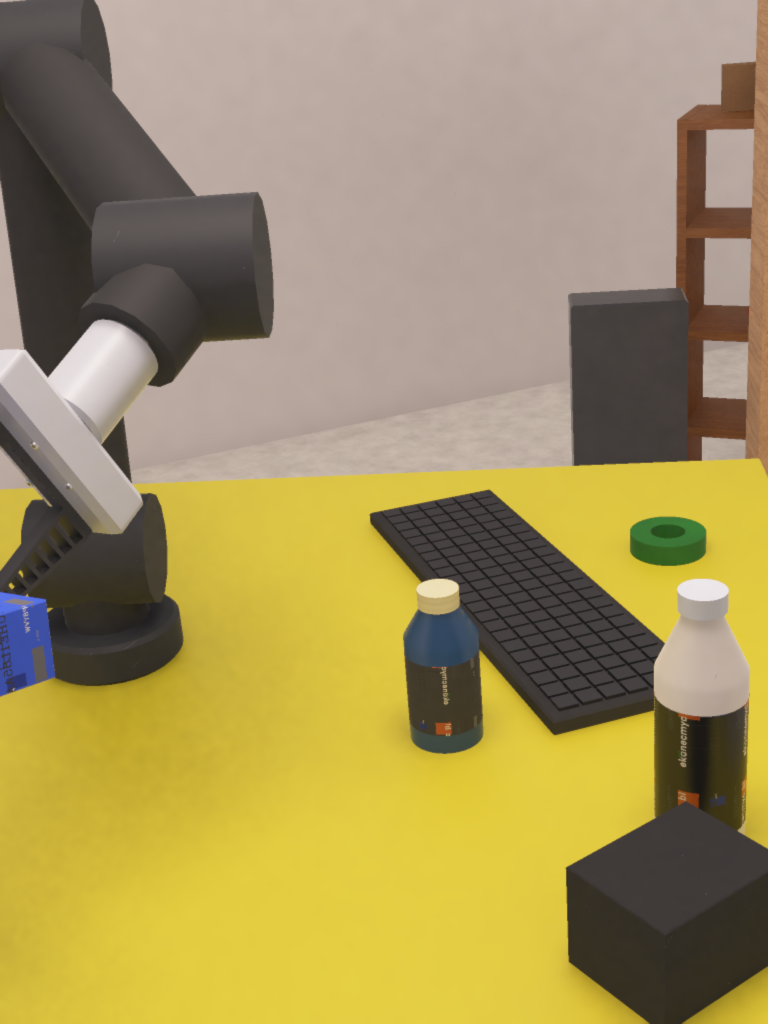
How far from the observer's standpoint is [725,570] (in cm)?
126.9

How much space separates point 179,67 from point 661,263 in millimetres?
1622

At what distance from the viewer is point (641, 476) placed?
4.877 ft

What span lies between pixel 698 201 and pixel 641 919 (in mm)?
2189

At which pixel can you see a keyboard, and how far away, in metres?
(530,609), 1.190 metres

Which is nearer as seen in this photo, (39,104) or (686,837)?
(686,837)

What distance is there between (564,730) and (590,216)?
11.229 ft

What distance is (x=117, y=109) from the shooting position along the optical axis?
38.37 inches

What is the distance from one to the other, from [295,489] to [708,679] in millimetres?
746

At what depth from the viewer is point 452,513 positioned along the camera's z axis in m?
1.390

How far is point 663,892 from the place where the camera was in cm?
76.5

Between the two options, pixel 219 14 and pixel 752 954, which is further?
pixel 219 14

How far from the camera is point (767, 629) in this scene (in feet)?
3.818

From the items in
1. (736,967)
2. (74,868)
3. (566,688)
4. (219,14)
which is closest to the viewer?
(736,967)

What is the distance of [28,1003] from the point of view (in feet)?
2.689

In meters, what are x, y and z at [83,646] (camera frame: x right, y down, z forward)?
(-0.242, 0.109, 1.149)

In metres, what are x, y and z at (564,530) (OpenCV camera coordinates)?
(0.174, 0.018, 1.375)

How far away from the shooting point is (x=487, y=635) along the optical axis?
1.160m
